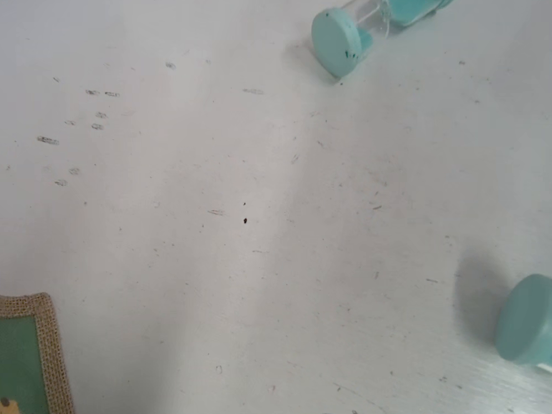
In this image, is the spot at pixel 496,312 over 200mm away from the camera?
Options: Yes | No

Yes

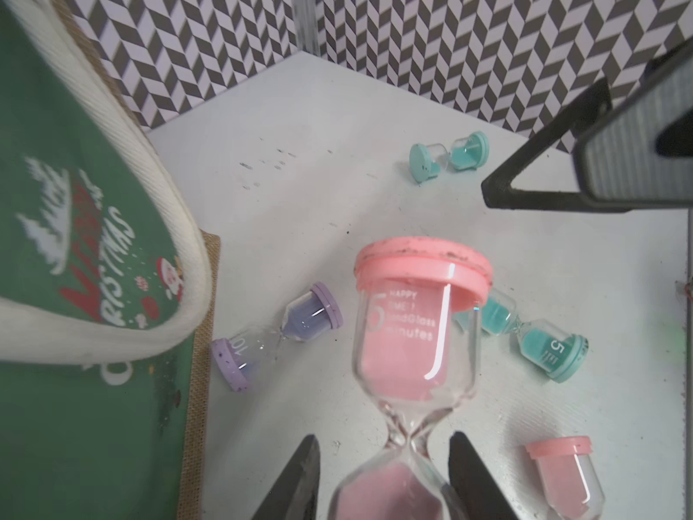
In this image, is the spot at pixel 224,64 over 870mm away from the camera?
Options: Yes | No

No

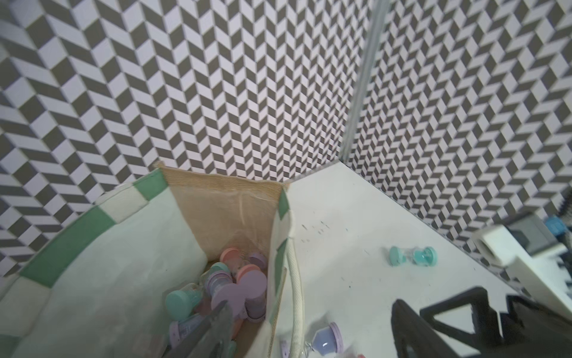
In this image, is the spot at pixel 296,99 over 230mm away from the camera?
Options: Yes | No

Yes

